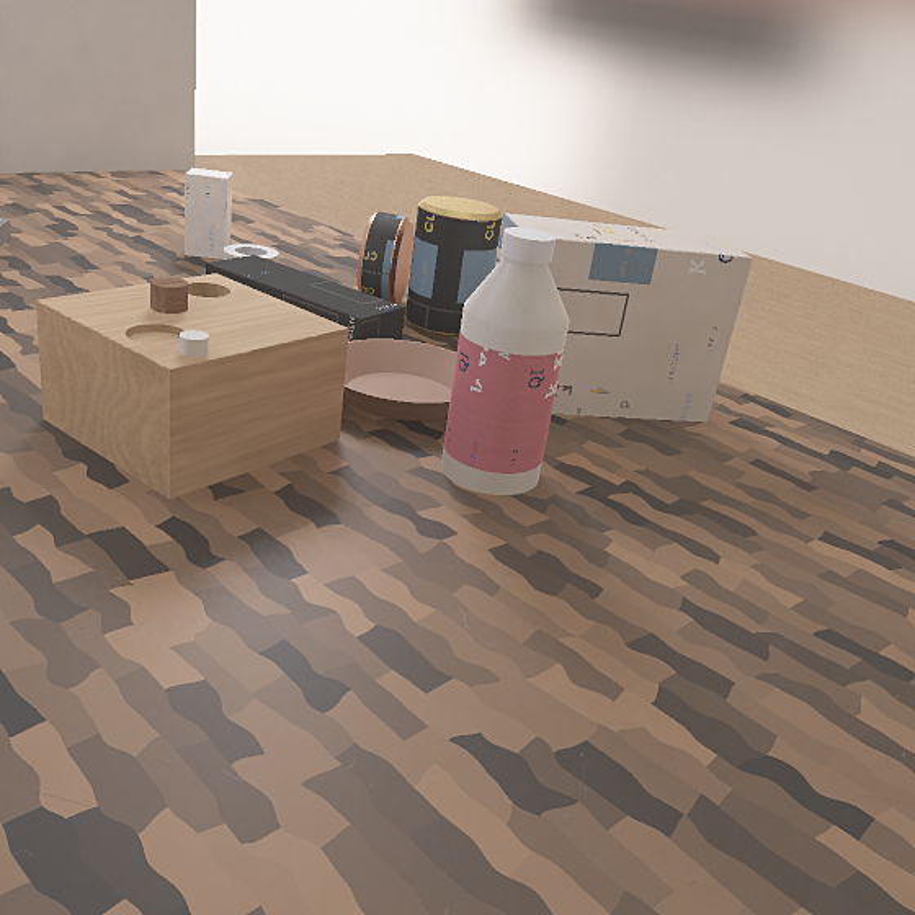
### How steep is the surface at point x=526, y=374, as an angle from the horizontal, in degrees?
90 deg.

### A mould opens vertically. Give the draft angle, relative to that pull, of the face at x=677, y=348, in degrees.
0 deg.

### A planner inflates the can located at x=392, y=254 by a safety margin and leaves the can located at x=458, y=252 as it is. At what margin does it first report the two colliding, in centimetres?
1.2 centimetres.

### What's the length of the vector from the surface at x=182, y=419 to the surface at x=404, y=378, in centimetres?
24.4 centimetres.

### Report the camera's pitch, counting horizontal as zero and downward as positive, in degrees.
26 deg.

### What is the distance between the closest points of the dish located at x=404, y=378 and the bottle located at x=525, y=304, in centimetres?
2.7 centimetres.

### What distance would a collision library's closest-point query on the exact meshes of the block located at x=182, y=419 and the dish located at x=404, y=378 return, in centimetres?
2.6 centimetres.

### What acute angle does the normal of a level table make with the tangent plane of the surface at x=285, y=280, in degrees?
90 deg.

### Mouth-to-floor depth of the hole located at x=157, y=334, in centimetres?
0.5 centimetres.

